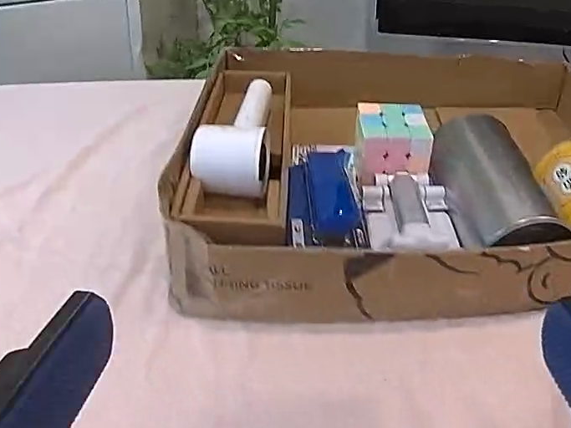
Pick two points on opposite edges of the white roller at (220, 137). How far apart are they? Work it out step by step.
Real span ≈ 6.0 cm
Opposite edges: (193, 136), (266, 139)
Span in the image = √((266 − 193)² + (139 − 136)²) = 73 px
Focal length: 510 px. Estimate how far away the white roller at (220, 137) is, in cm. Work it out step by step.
Depth = focal length × real span / span in the image = 510 × 6.0 / 73 = 41.9 cm
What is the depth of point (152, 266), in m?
0.411
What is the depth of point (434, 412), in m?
0.298
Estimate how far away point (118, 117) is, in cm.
65.4
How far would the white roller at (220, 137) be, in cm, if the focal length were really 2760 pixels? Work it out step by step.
Depth = focal length × real span / span in the image = 2760 × 6.0 / 73 = 226.8 cm
